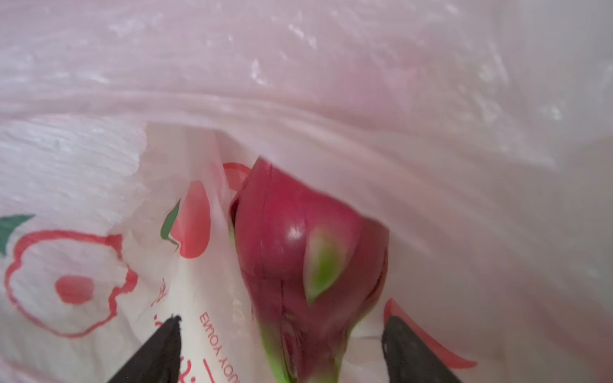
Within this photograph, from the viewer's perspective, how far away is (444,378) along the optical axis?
0.072 meters

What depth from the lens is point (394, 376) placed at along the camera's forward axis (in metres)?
0.089

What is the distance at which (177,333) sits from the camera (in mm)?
84

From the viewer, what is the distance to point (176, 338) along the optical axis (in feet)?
0.272

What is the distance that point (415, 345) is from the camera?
82 millimetres
